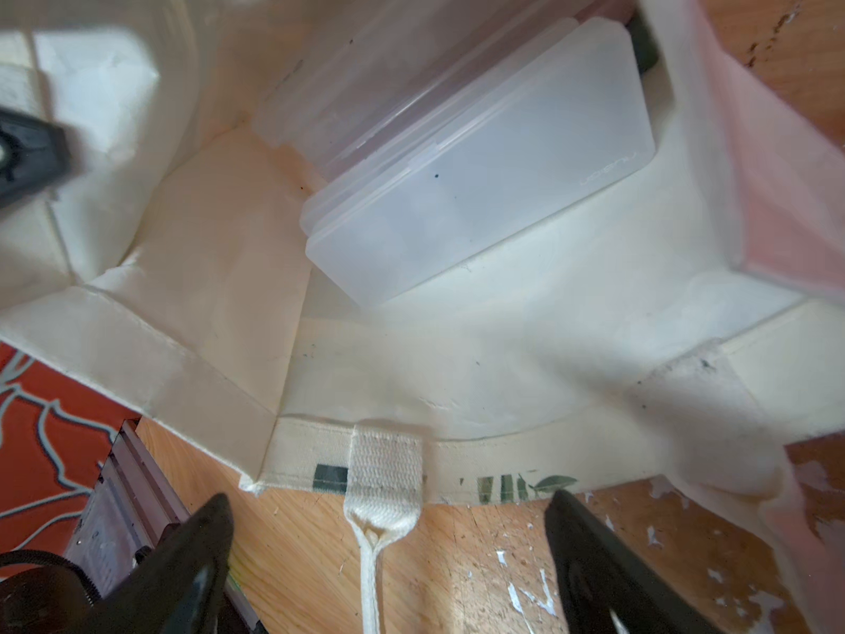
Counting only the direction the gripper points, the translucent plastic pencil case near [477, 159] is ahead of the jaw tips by 4.2 inches.
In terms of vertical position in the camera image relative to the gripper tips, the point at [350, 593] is further down.
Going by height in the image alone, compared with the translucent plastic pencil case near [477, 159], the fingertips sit lower.
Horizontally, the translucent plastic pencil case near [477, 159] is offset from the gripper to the right.
